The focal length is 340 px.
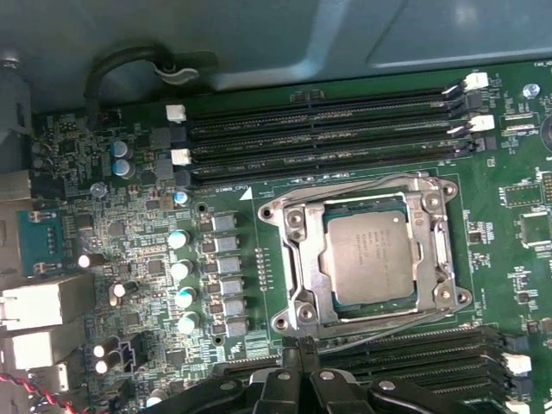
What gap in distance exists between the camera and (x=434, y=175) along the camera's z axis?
0.574ft

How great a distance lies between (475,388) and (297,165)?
14.2 centimetres

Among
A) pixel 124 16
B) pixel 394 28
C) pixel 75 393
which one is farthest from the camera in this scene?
pixel 75 393

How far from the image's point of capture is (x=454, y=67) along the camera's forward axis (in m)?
0.177

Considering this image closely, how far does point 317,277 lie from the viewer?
0.165 meters

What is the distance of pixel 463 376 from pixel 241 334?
11.3 cm

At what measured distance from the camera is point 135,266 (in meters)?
0.168

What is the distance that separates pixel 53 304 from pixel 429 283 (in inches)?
6.66

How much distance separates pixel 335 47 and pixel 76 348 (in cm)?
18.2

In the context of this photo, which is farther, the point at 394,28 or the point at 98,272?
the point at 98,272

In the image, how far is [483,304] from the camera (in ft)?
0.573

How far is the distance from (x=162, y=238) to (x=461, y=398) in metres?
0.168

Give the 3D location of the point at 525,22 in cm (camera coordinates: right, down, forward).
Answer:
(10.6, -8.0, 14.3)

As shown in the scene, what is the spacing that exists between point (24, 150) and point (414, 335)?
21.3 cm

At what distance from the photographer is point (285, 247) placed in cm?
16.7

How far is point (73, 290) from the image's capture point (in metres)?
0.150

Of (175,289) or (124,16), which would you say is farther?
(175,289)

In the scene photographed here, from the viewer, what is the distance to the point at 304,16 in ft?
0.409

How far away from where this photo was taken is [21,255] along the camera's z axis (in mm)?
154

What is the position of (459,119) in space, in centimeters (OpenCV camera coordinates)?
(9.2, -4.6, 17.0)

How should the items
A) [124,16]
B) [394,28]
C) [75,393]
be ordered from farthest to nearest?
1. [75,393]
2. [394,28]
3. [124,16]

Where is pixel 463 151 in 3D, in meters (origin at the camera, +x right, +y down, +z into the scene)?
(0.093, -0.030, 0.167)

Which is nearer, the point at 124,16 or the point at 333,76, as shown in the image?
the point at 124,16
